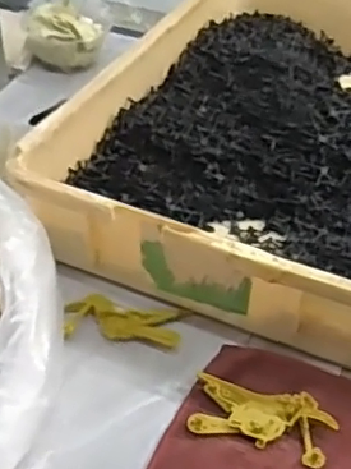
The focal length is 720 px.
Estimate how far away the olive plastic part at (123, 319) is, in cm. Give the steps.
Edge pixels: (64, 318), (179, 334)
Physical size ≈ 9.5 cm
Size in pixels = √((179 - 64)² + (334 - 318)²) = 116 px
Depth = focal length · physical size / size in pixels = 720 · 9.5 / 116 = 59.0 cm
